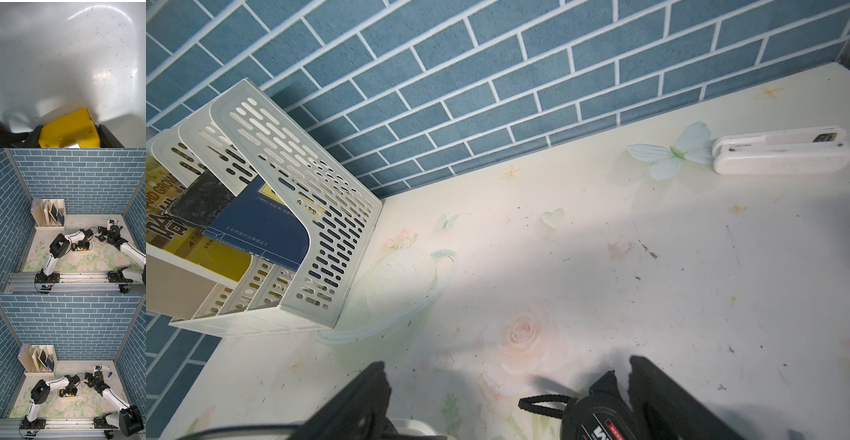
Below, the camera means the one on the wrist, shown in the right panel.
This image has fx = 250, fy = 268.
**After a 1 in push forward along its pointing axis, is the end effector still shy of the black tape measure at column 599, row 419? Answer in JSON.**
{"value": true}

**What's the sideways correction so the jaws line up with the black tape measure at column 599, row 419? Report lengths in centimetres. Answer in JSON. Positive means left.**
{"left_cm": -7.5}

